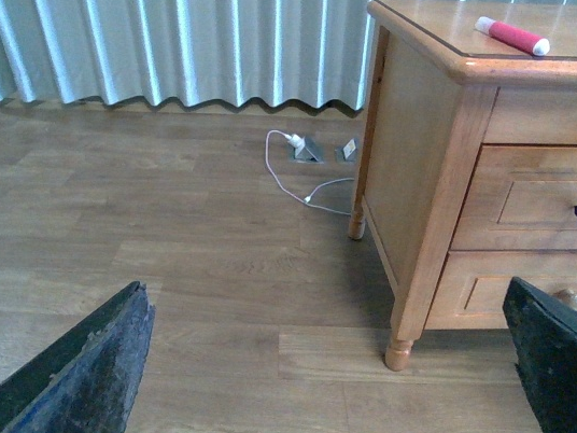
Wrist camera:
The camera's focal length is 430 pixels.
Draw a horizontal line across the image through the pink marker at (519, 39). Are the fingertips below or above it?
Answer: Below.
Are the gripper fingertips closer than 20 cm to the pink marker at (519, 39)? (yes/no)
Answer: No.
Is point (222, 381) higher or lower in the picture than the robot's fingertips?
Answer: Lower.
